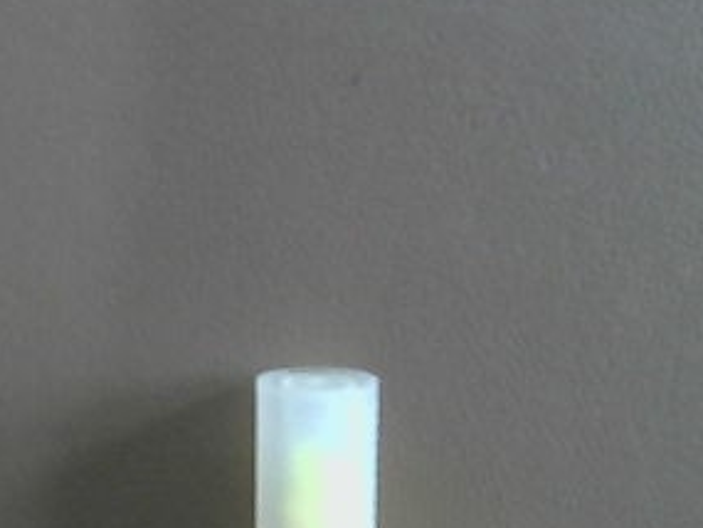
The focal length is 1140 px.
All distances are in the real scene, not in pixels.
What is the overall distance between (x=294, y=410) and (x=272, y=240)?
0.89 inches

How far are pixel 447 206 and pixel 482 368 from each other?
0.88 inches

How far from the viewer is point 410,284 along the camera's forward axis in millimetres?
153

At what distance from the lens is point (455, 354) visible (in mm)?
155

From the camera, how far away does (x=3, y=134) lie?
144mm

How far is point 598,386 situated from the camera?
15.8cm

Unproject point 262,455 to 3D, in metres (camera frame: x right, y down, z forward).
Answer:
(-0.011, 0.025, 0.146)

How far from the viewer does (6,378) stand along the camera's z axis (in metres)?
0.15

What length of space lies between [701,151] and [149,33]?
0.07m

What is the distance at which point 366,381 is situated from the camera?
0.15 meters

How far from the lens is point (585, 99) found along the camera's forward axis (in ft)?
0.51

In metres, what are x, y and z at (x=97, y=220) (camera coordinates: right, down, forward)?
(-0.033, -0.006, 0.147)

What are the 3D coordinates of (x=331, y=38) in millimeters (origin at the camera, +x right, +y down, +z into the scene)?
(-3, -29, 149)

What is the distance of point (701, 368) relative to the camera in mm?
160

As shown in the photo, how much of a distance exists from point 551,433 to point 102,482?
6.1cm

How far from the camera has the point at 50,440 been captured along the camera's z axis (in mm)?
148

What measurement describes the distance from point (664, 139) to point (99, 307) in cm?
7.7
